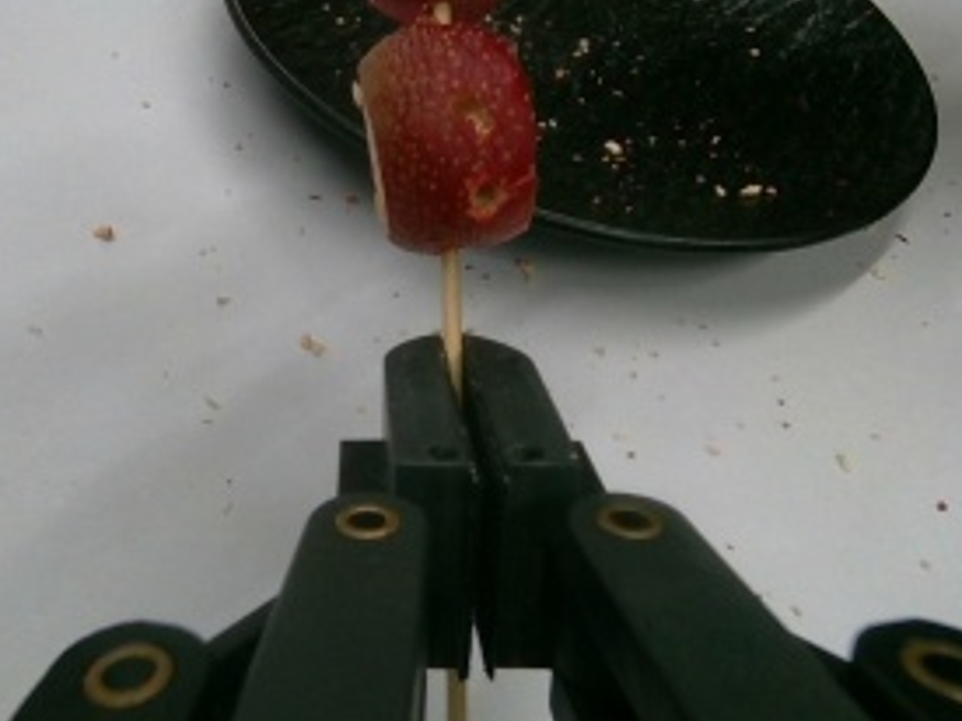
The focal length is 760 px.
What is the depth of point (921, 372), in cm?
18.2
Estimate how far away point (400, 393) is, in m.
0.091
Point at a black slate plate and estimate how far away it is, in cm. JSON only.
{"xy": [739, 113], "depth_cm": 21.9}
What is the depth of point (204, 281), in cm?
16.7
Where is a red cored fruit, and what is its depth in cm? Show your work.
Location: (439, 78)
Edges: (431, 21), (471, 242)
Span in pixels = sqrt((471 - 431)^2 + (242 - 21)^2) = 225 px
Real span ≈ 2.4 cm
Depth = focal length * real span / span in pixels = 760 * 2.4 / 225 = 8.1 cm
